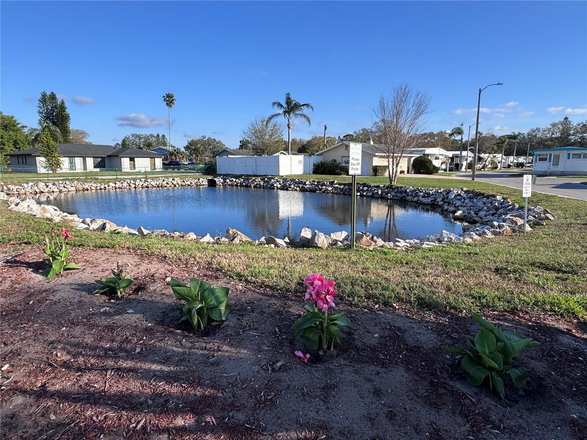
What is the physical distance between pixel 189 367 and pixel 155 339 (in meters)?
0.51

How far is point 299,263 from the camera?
5.11 meters

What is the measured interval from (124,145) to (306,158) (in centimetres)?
5333

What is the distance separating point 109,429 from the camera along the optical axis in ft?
6.28

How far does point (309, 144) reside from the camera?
6053 cm

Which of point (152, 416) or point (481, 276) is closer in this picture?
point (152, 416)

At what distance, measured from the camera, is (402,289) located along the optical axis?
384 cm

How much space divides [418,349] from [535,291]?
7.31 ft

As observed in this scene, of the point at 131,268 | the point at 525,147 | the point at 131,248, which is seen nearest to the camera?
the point at 131,268

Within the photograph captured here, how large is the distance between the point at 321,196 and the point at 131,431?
803 inches

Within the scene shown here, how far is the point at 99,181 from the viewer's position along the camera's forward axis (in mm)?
28484

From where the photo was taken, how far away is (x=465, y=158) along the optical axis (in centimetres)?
4997

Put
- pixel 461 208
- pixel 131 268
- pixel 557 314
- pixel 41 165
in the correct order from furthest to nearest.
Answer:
pixel 41 165, pixel 461 208, pixel 131 268, pixel 557 314

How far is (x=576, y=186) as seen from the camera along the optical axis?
18906mm

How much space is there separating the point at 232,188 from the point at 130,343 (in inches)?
1022

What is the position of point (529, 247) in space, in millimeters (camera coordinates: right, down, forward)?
(4398, 516, 6246)

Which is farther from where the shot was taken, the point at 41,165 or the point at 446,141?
the point at 446,141

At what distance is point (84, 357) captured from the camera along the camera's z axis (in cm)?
254

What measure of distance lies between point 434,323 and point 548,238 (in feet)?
18.9

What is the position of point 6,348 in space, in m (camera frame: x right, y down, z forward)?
(-2.27, 1.02, 2.65)

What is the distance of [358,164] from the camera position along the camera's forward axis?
648 centimetres

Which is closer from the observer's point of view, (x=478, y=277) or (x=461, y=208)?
(x=478, y=277)

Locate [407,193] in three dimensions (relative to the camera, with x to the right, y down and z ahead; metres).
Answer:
(6.88, -1.61, 20.31)
